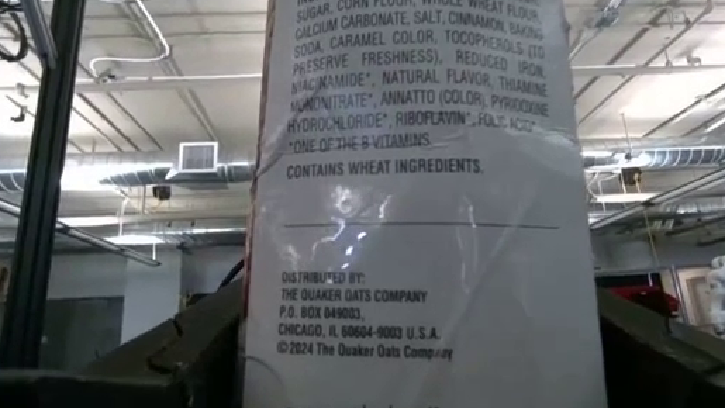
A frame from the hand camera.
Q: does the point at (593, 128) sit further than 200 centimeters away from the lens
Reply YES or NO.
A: YES
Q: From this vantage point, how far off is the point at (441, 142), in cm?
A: 7 centimeters
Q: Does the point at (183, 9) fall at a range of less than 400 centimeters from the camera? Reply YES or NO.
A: YES
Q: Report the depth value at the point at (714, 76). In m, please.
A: 3.39 meters
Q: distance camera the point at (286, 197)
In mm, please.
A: 73 millimeters
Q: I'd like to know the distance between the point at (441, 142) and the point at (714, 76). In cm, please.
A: 435 centimeters
